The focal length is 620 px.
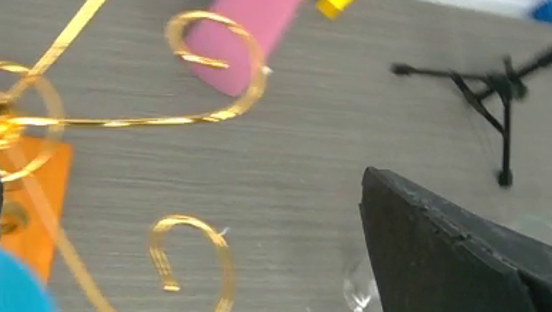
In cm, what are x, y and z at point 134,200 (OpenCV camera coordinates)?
(-13.9, 4.3, 59.5)

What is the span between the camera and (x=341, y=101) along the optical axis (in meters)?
0.737

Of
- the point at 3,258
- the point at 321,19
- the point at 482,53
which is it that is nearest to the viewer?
the point at 3,258

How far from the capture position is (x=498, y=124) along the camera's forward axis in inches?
31.47

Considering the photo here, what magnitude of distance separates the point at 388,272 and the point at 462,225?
32mm

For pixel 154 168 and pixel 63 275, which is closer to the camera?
pixel 63 275

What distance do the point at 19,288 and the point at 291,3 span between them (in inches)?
16.10

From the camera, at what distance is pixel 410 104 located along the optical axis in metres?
0.777

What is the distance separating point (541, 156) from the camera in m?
0.836

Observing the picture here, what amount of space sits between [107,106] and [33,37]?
0.347ft

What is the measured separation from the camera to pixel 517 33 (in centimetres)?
89.9

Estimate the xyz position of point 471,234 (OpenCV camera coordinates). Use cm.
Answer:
(3.0, 1.2, 10.2)

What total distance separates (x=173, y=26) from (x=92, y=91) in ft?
0.391

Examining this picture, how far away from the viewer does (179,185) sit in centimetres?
62.0

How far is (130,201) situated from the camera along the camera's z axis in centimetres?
59.3

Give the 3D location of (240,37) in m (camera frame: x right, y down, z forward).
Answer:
(-0.036, -0.116, 0.595)

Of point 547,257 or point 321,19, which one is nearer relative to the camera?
point 547,257

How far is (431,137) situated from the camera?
0.774 m

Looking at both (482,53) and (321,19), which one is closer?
(321,19)

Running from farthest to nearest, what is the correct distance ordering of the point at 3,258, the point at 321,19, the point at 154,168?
the point at 321,19
the point at 154,168
the point at 3,258

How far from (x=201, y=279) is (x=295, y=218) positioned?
0.123 meters

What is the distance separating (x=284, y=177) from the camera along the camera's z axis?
2.208ft

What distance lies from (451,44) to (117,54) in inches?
17.65
